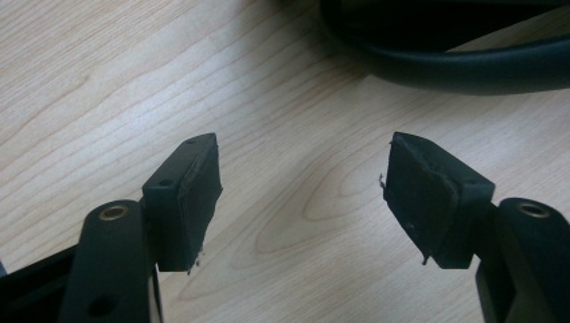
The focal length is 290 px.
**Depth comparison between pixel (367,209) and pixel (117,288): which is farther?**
Pixel (367,209).

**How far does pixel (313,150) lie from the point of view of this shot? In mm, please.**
154 millimeters.

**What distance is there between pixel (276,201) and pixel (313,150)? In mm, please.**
33 millimeters.

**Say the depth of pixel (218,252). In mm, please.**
150 millimeters.

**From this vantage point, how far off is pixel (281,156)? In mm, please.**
154 millimeters.

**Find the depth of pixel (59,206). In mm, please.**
155 millimeters.

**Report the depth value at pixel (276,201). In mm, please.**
152 millimeters.

